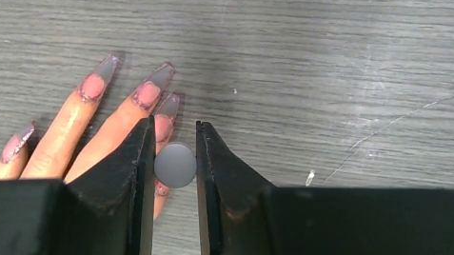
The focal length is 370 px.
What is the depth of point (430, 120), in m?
0.160
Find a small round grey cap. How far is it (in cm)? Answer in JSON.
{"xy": [176, 161], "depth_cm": 11.5}
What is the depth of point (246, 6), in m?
0.166
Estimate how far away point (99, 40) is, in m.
0.182
